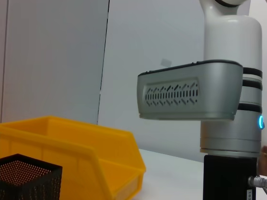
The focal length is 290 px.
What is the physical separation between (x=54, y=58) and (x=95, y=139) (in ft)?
0.815

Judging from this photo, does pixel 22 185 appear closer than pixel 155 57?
Yes

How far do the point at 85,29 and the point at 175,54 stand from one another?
0.865 feet

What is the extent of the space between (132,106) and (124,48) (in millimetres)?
177

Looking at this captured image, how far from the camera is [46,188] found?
0.315 metres

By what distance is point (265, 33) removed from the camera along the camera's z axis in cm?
279.6

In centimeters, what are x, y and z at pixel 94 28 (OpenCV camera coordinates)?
(-11.2, -20.3, 83.1)

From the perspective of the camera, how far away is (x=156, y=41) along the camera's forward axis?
0.865 metres

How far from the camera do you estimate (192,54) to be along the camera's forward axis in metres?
0.840

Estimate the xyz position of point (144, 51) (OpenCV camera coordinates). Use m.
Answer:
(0.033, -0.144, 0.876)

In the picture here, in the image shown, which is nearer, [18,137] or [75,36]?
[18,137]

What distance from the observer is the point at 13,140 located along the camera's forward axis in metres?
0.444

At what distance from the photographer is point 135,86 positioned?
0.887m

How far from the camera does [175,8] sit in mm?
846

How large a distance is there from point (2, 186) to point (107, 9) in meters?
0.710

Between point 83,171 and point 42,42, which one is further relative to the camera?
point 42,42

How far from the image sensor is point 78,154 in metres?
0.401
